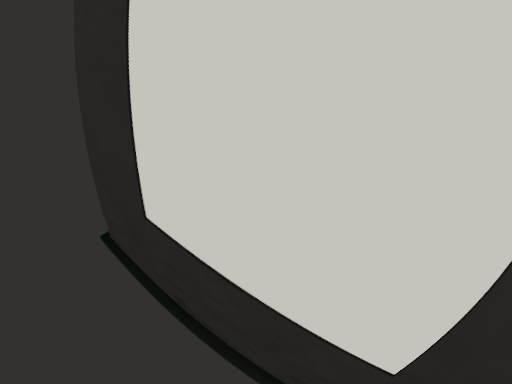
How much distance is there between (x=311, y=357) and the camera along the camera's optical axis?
1.22 meters

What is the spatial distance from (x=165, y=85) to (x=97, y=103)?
0.89 meters

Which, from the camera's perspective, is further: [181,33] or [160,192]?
[160,192]

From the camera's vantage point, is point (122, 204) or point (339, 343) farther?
point (122, 204)

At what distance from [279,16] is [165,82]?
0.63 meters

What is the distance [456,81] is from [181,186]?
1220mm

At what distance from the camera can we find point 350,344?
1019 mm

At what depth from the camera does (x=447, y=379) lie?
71.7 centimetres

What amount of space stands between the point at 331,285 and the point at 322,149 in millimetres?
535

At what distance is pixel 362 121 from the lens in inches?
25.47

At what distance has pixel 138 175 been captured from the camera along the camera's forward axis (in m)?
1.56

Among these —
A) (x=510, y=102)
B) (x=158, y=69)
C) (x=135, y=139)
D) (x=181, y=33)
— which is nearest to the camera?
(x=510, y=102)

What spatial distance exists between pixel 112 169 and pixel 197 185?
3.338ft

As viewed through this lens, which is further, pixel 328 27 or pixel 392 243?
pixel 392 243

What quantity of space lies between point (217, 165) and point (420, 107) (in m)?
0.78

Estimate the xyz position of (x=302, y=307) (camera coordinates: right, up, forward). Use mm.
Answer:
(212, -527, 1110)

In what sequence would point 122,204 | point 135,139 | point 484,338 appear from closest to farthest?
point 484,338 < point 135,139 < point 122,204

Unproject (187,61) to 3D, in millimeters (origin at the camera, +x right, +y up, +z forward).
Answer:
(-272, 519, 933)

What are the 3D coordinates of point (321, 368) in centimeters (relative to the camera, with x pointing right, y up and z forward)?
(36.6, -98.5, 120.9)

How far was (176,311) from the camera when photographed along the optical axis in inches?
79.93

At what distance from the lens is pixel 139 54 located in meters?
1.10

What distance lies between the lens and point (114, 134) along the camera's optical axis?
1548 millimetres

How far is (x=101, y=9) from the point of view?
3.739ft
